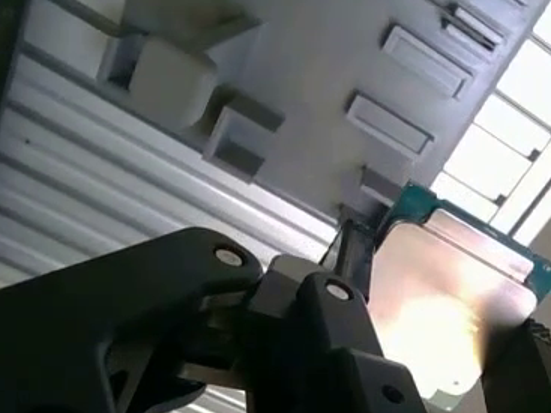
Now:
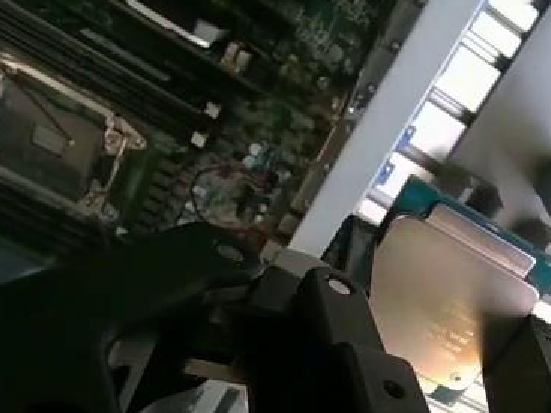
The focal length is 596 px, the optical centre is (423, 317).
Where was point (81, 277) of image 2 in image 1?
on the gripper
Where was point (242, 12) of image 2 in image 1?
out of view
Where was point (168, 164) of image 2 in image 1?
out of view
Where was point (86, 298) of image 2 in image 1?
on the gripper
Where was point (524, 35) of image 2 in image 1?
out of view
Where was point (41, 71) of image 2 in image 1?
out of view
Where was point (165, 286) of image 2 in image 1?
on the gripper
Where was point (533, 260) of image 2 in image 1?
moved
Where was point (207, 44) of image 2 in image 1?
out of view
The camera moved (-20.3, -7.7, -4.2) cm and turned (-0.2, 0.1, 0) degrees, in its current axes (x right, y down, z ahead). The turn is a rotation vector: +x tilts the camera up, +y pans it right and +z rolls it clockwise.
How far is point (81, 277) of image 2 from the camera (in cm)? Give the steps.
Match in image 1: it moves with the camera, so can't triangulate
Estimated depth ≈ 8.3 cm
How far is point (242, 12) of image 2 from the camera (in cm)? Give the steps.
Match in image 1: out of view, so can't triangulate
Estimated depth ≈ 33.4 cm
